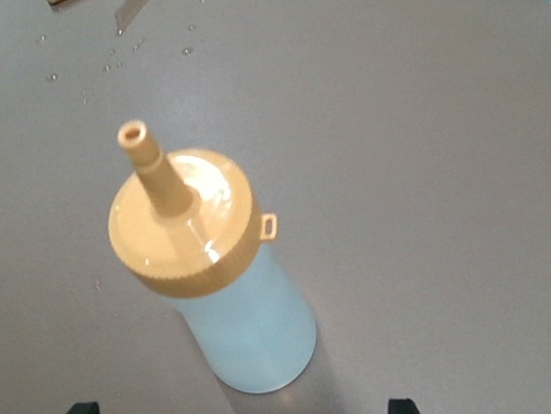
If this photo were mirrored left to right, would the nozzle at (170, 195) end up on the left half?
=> No.
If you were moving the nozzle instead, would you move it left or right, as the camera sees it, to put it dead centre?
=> Right.
